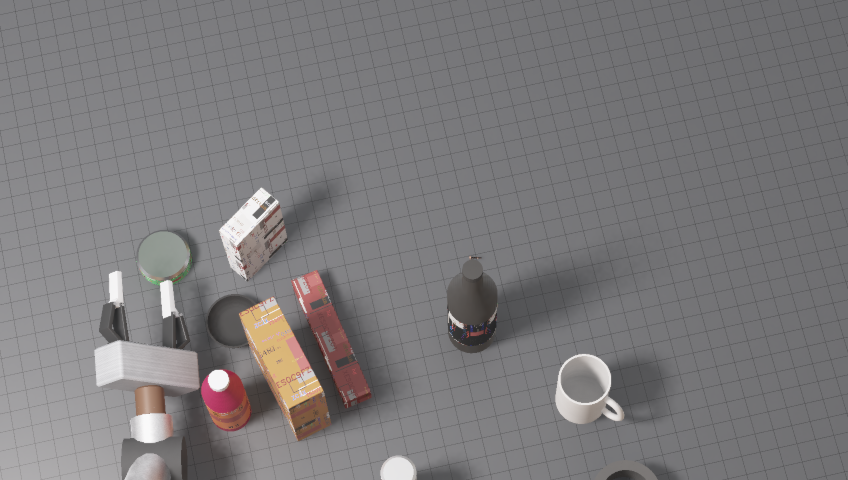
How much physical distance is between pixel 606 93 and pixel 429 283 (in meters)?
0.435

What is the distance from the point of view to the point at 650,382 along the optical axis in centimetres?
340.8

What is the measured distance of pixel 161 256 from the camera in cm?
345.4

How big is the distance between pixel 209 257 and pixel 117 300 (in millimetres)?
262

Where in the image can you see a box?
(331,339)

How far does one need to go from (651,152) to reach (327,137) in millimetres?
525

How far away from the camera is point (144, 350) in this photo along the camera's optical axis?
324.7cm

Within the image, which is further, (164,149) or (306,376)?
(164,149)

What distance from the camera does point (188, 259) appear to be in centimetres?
345.5

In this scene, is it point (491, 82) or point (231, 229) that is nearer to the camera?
point (231, 229)

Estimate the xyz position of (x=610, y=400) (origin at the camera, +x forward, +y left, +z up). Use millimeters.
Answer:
(3298, -281, -242)

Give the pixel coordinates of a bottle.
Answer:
(226,400)

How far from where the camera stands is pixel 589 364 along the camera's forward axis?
334.5cm

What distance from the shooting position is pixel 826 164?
3523 mm

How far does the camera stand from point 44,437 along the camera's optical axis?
339.6cm

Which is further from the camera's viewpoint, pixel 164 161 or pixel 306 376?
pixel 164 161

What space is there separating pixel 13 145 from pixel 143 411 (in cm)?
57.4

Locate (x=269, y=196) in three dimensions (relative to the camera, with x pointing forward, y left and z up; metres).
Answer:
(3.332, 0.235, 0.066)

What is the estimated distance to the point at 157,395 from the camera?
10.673 ft
